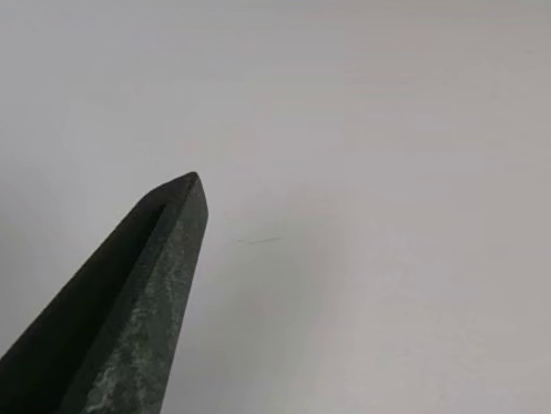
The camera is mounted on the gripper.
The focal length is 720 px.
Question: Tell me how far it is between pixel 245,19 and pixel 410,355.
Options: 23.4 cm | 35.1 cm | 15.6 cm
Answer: 15.6 cm

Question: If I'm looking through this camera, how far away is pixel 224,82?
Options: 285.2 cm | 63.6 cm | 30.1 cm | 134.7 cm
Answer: 30.1 cm

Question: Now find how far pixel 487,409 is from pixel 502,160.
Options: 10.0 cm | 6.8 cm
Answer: 10.0 cm

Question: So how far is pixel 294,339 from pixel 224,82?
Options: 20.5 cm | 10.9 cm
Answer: 10.9 cm

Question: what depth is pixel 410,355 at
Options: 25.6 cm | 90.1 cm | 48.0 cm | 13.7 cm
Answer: 25.6 cm

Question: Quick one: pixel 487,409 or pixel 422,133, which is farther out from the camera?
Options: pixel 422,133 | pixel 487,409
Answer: pixel 422,133

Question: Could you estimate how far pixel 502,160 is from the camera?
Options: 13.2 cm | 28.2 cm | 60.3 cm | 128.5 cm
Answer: 28.2 cm

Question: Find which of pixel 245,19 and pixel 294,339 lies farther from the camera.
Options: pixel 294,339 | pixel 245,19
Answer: pixel 245,19

